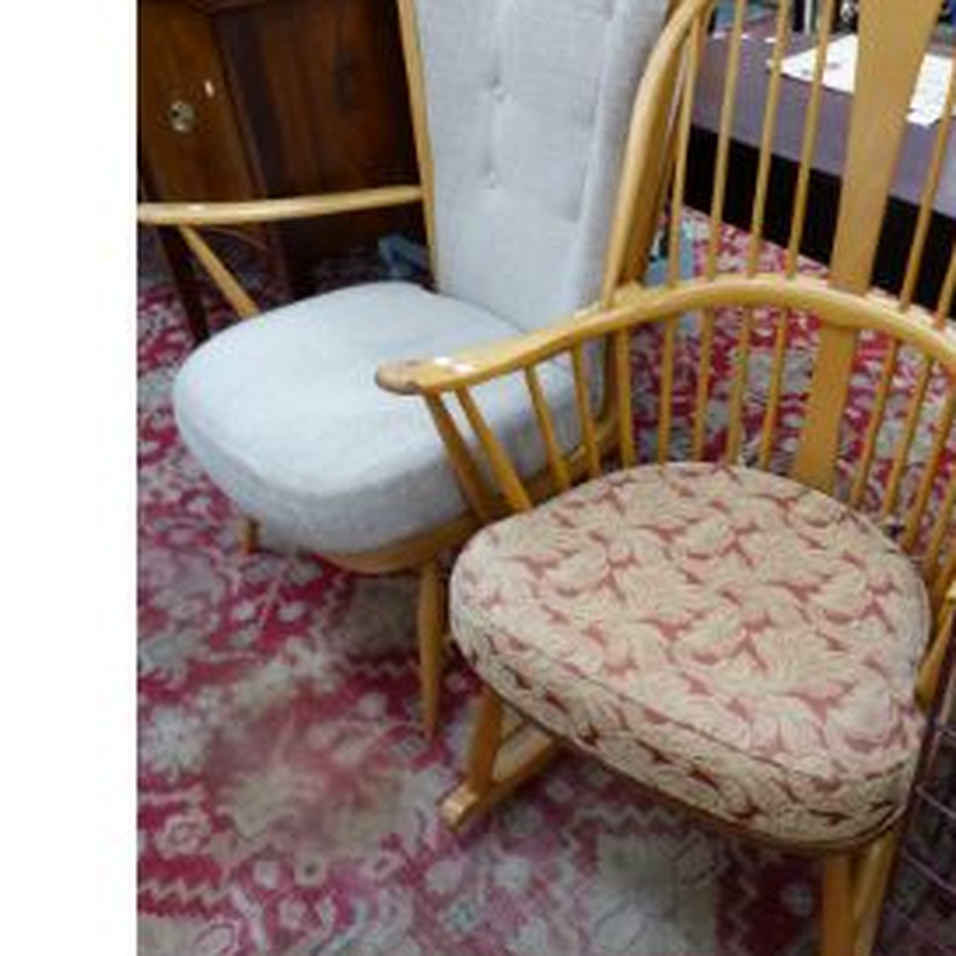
> Is the gap between the camera and the floral patterned seat cushion at (709, 642) smaller than 6 feet? Reply YES or NO.
YES
> Now determine: the spot at pixel (733, 558) or the spot at pixel (215, 845), which is farther from the camera? Answer in a sentence.
Out of the spot at pixel (733, 558) and the spot at pixel (215, 845), the one further from the camera is the spot at pixel (215, 845).
> How far from the floral patterned seat cushion at (709, 642) is the spot at pixel (215, 845)? Answer in a sentence.
A string stretched from the spot at pixel (215, 845) to the floral patterned seat cushion at (709, 642) would measure 2.2 feet.
> What distance is there between the spot at pixel (733, 558) and the spot at pixel (481, 68)? Answer in a sentence.
The segment joining the spot at pixel (733, 558) and the spot at pixel (481, 68) has a length of 2.2 feet.
> The spot at pixel (481, 68) — depth? Answer in a sentence.
The spot at pixel (481, 68) appears at a camera distance of 4.8 feet.
> Estimate depth: the spot at pixel (499, 299). Answer in a sentence.
The spot at pixel (499, 299) is at a depth of 5.1 feet.
